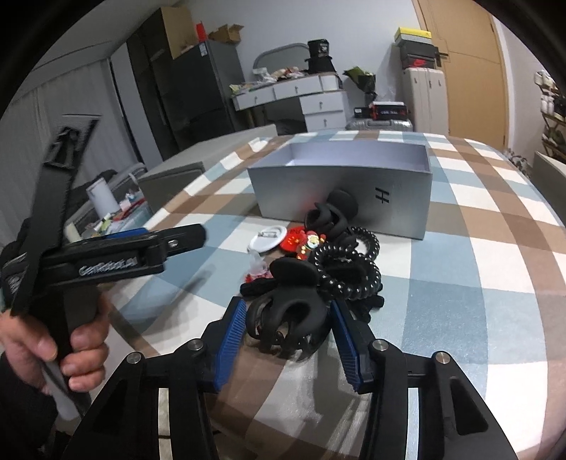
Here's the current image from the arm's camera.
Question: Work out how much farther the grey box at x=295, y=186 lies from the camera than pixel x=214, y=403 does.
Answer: 10.5 cm

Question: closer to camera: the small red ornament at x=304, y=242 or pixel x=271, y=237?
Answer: the small red ornament at x=304, y=242

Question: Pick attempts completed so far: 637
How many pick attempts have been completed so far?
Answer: So far, 637 pick attempts have been completed.

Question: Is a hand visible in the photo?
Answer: Yes, a hand can be seen on the left side.

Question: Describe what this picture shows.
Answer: A gripper reaches toward a pile of small black, red and white items beside an open grey box on a table, with a hand holding a black handle on the left and cabinets and a door in the background.

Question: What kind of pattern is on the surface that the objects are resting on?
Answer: A checked pattern

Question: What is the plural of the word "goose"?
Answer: The plural of "goose" is "geese".

